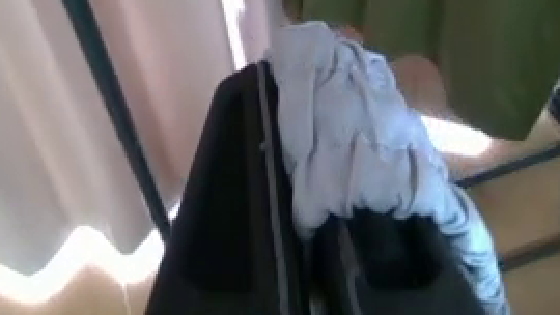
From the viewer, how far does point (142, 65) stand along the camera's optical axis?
0.944m

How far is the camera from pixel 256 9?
0.837 metres

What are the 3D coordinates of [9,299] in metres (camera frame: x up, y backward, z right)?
(-0.254, -1.179, -0.489)

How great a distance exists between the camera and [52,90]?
0.894 metres

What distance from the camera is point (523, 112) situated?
745 mm

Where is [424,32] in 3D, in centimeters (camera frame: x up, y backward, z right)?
(14.8, -78.4, 16.5)

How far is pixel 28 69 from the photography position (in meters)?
0.868

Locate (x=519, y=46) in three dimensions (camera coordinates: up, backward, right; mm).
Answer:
(111, -669, 234)

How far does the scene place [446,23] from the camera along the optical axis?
0.735 meters

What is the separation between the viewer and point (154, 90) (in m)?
0.992

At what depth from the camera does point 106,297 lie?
3.837ft

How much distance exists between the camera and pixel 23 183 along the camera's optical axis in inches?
40.66
